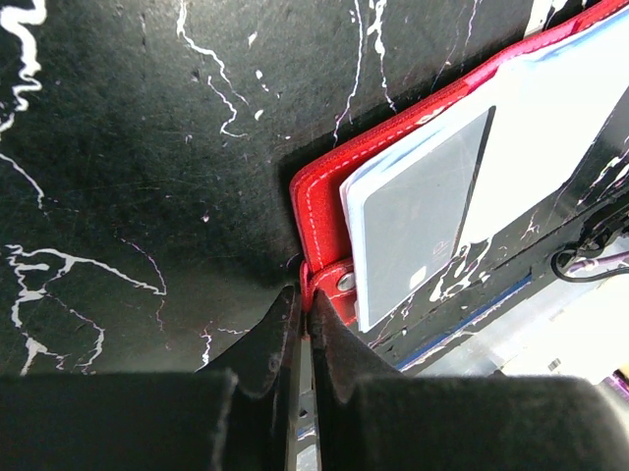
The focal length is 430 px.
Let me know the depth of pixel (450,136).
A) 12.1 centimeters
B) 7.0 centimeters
A) 12.1 centimeters

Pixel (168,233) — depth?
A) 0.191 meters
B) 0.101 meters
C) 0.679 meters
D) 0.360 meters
B) 0.101 meters

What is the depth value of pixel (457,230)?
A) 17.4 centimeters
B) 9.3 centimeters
A) 17.4 centimeters

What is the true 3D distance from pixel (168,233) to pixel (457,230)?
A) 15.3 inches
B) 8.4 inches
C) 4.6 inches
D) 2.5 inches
C) 4.6 inches

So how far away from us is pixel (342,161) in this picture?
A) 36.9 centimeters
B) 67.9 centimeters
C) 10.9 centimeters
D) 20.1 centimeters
C) 10.9 centimeters

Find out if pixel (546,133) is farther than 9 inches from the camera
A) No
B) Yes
A) No

